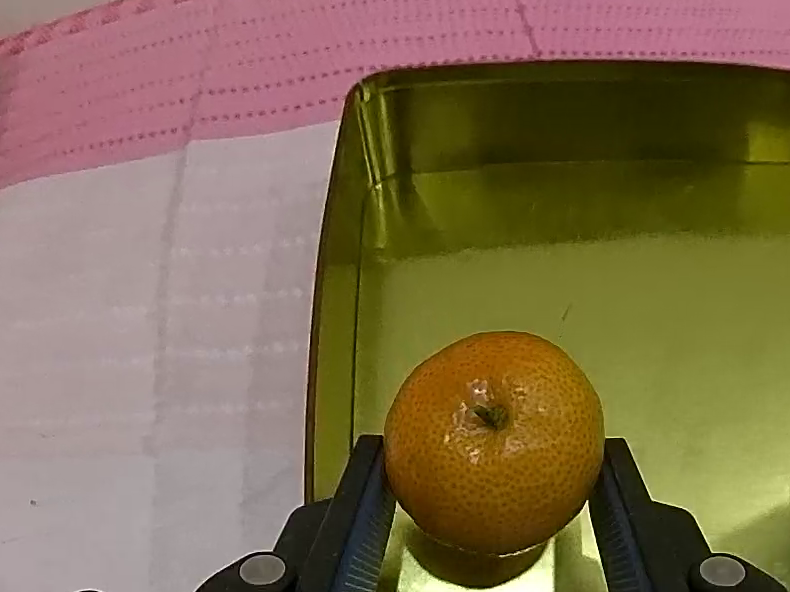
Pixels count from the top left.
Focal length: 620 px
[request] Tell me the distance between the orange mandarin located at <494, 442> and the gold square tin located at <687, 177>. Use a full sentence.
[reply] The estimated distance from the gold square tin located at <687, 177> to the orange mandarin located at <494, 442> is 16.1cm.
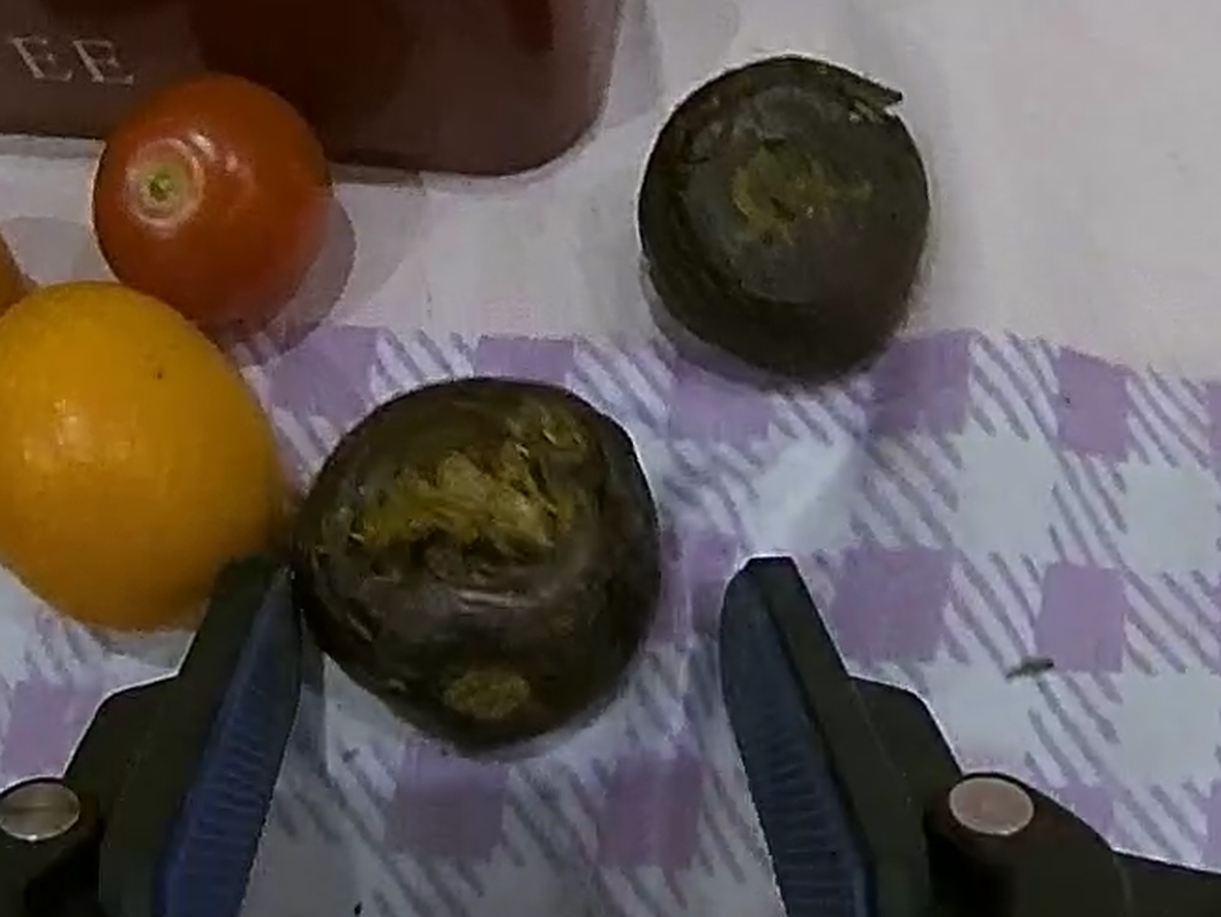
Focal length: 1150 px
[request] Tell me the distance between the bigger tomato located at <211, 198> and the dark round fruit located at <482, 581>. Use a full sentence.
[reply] The estimated distance from the dark round fruit located at <482, 581> to the bigger tomato located at <211, 198> is 5.5cm.
